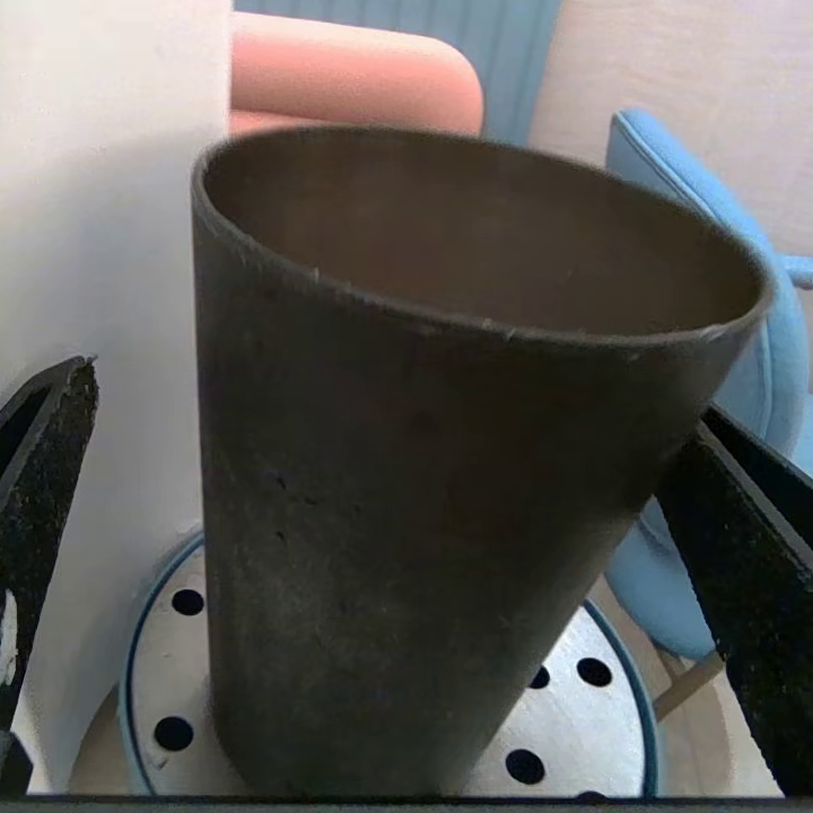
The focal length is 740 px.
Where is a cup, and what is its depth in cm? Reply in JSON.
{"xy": [433, 486], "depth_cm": 8.9}
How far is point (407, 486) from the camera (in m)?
0.09
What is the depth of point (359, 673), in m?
0.12
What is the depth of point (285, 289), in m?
0.08
